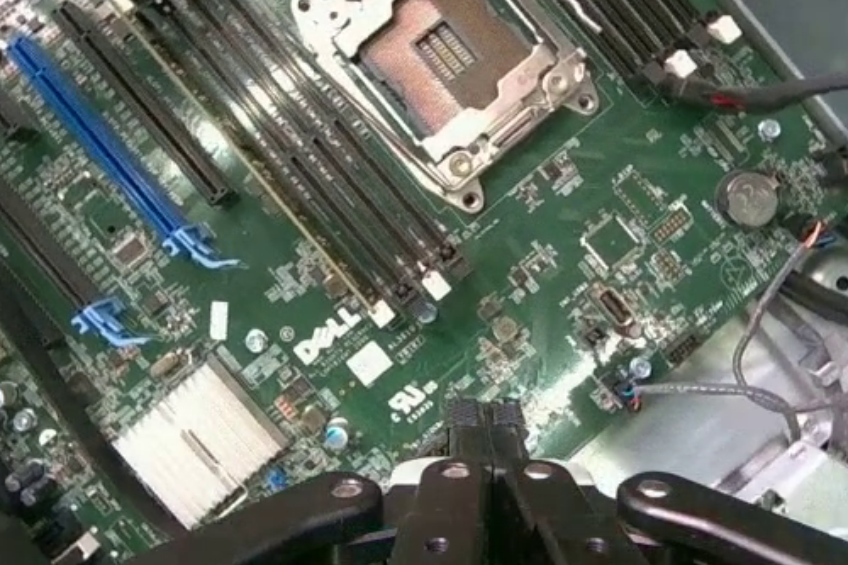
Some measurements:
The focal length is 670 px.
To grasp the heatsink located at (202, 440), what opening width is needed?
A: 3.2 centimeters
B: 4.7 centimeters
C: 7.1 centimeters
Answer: B: 4.7 centimeters
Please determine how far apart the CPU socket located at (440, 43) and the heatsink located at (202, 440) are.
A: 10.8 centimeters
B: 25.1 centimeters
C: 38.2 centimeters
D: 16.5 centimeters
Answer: D: 16.5 centimeters
